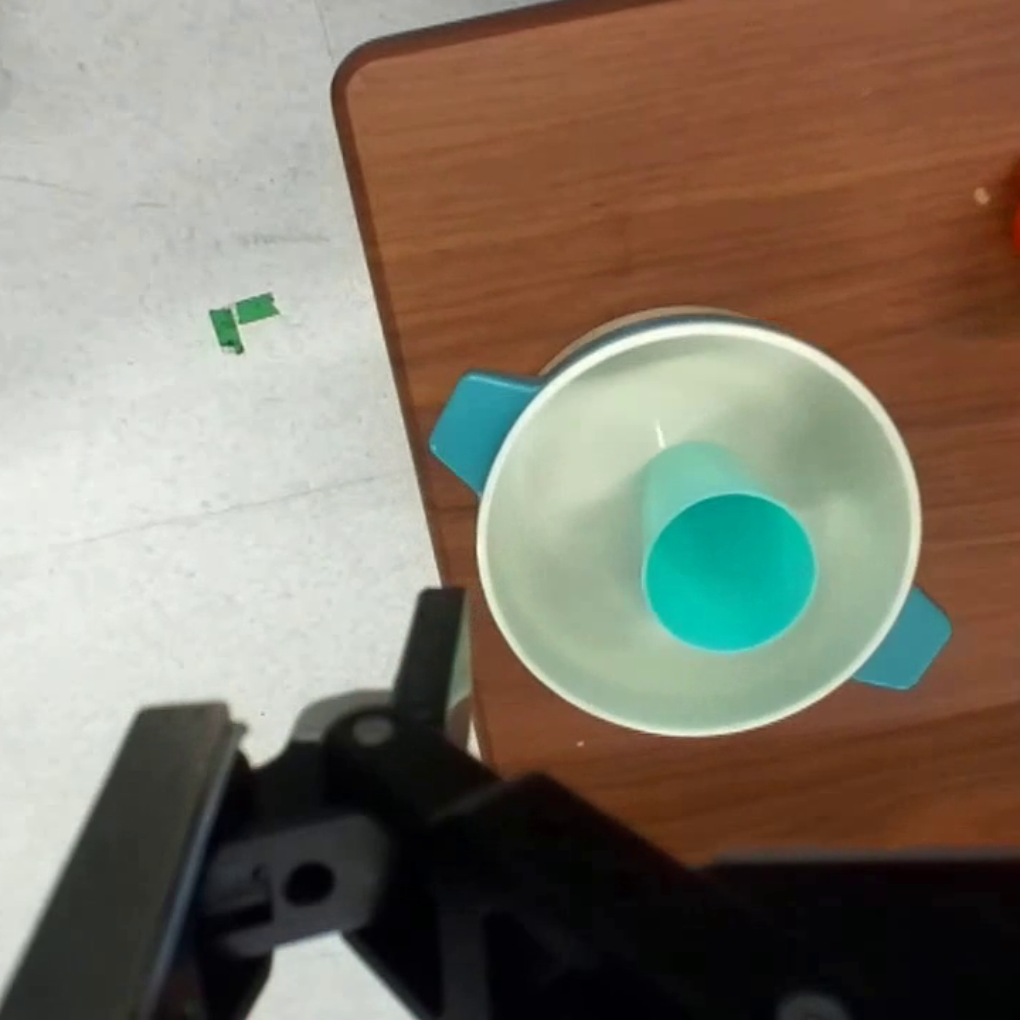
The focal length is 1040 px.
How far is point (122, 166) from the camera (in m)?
1.03
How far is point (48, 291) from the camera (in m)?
1.07
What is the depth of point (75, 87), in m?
1.01
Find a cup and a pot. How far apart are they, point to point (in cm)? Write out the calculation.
Cup: pixel (733, 567), depth ≈ 29.3 cm
Pot: pixel (564, 567), depth ≈ 34.8 cm
Gap across the image ≈ 4.8 cm
Depth gap = 34.8 − 29.3 = 5.5 cm
Total distance = √(gap across the image² + depth gap²) = √(4.8² + 5.5²) = 7.3 cm
